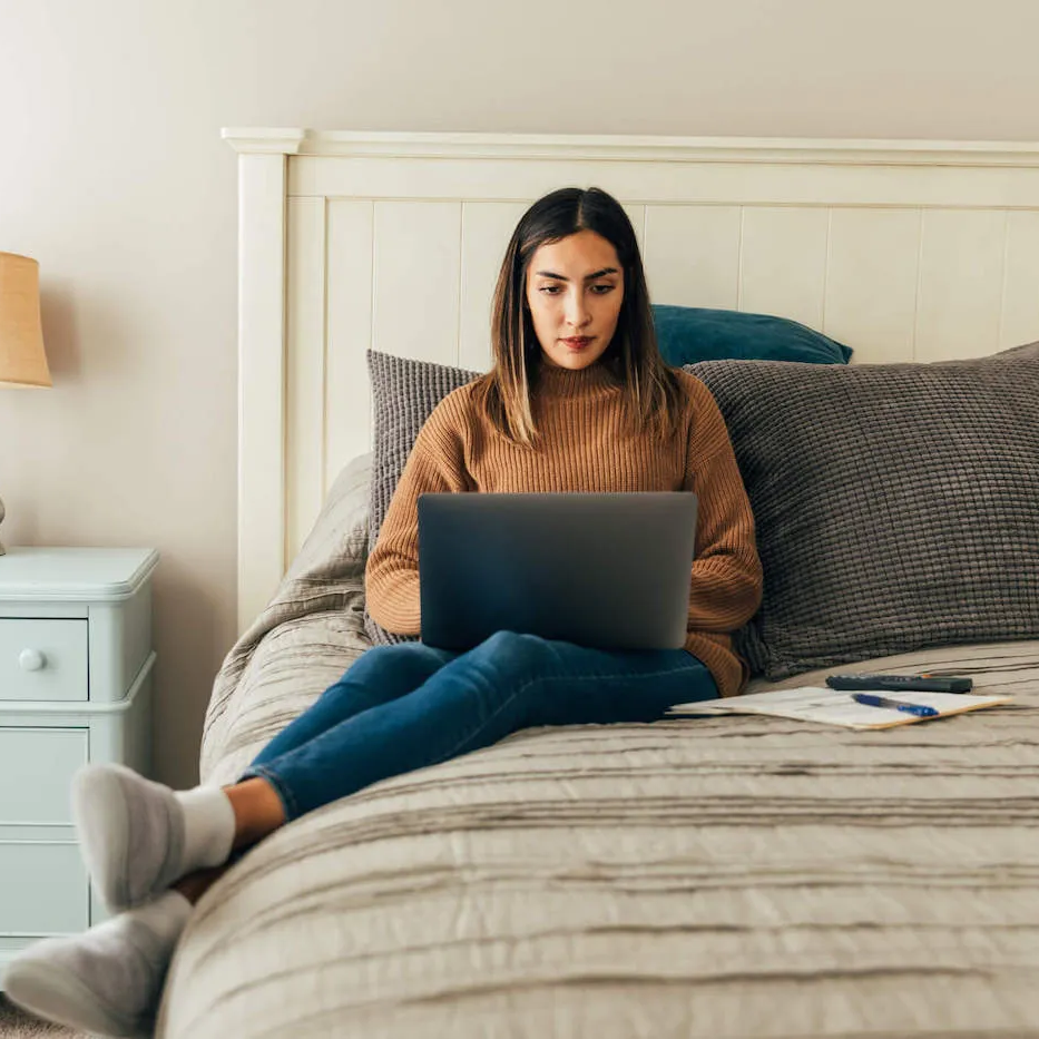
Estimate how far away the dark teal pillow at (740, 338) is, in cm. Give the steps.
Opposite edges: (658, 347), (851, 349)
Real size across the view ≈ 31.9 cm
Size in pixels = √((851 − 658)² + (349 − 347)²) = 193 px
Focal length ≈ 1130 px
Depth = focal length × real size ÷ size in pixels = 1130 × 31.9 ÷ 193 = 186.8 cm
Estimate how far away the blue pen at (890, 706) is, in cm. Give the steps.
Opposite edges: (850, 693), (940, 716)
Real size across the view ≈ 9.0 cm
Size in pixels = √((940 − 850)² + (716 − 693)²) = 93 px
Depth = focal length × real size ÷ size in pixels = 1130 × 9.0 ÷ 93 = 109.4 cm
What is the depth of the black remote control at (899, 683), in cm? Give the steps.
Opposite edges: (824, 681), (973, 685)
Real size across the view ≈ 15.6 cm
Size in pixels = √((973 − 824)² + (685 − 681)²) = 149 px
Depth = focal length × real size ÷ size in pixels = 1130 × 15.6 ÷ 149 = 118.3 cm
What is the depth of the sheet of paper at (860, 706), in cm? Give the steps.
Opposite edges: (669, 713), (1010, 698)
Real size across the view ≈ 33.6 cm
Size in pixels = √((1010 − 669)² + (713 − 698)²) = 341 px
Depth = focal length × real size ÷ size in pixels = 1130 × 33.6 ÷ 341 = 111.3 cm
